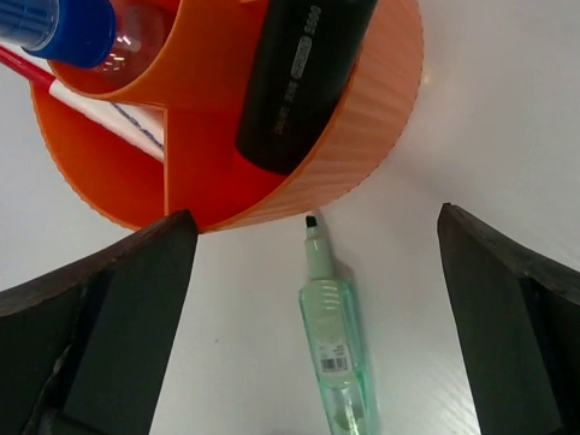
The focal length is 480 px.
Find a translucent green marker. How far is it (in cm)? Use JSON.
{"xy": [326, 297], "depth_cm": 22.0}
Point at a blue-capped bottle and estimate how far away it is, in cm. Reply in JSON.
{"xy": [107, 35], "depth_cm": 13.2}
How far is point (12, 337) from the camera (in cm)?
6.4
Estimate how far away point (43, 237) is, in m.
0.318
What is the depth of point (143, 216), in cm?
17.6
